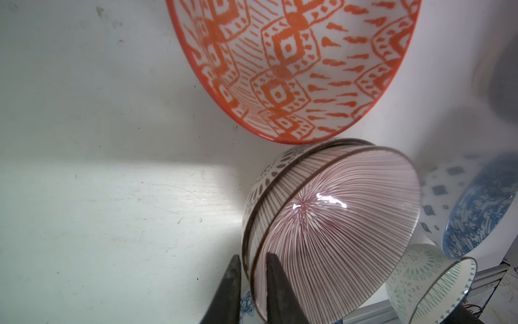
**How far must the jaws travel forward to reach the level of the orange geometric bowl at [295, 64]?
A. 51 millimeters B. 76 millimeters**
B

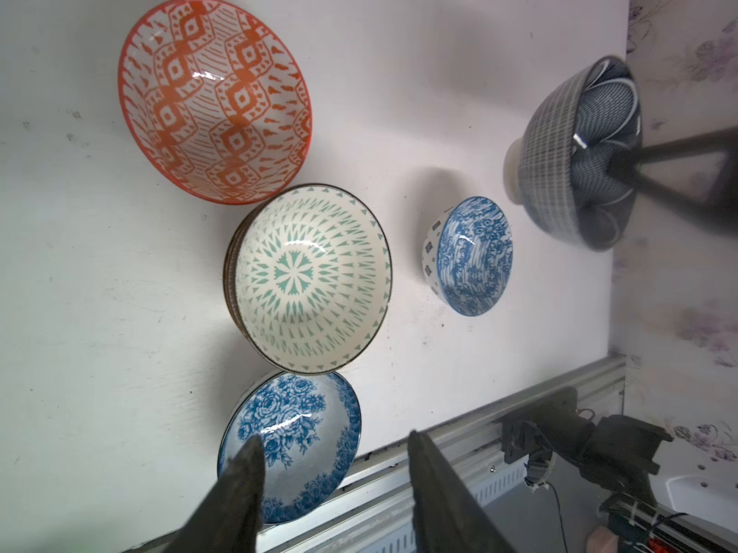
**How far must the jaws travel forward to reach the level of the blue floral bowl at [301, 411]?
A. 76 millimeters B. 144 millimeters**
B

